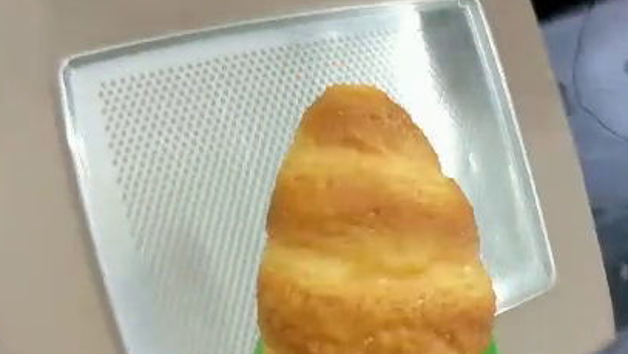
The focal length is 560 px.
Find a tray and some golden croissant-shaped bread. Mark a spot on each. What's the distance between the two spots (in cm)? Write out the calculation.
Tray: pixel (181, 122), depth ≈ 43.0 cm
Golden croissant-shaped bread: pixel (377, 297), depth ≈ 10.1 cm
Difference across the image ≈ 17.4 cm
Depth difference = 43.0 - 10.1 = 32.9 cm
Distance = √(difference across the image² + depth difference²) = √(17.4² + 32.9²) = 37.2 cm
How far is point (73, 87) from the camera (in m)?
0.396
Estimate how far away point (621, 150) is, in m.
1.837
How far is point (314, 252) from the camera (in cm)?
10.6
